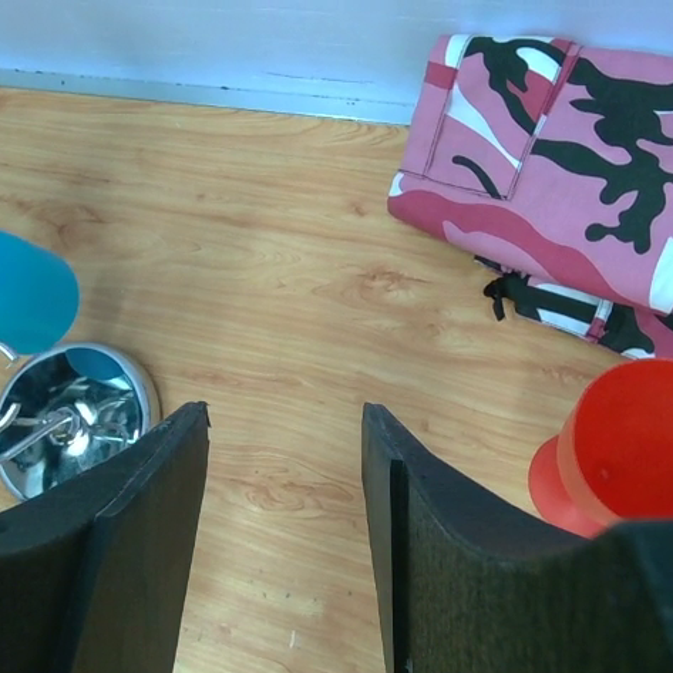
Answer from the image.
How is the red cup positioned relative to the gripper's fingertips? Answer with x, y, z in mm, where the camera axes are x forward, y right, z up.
(137, 171, -34)
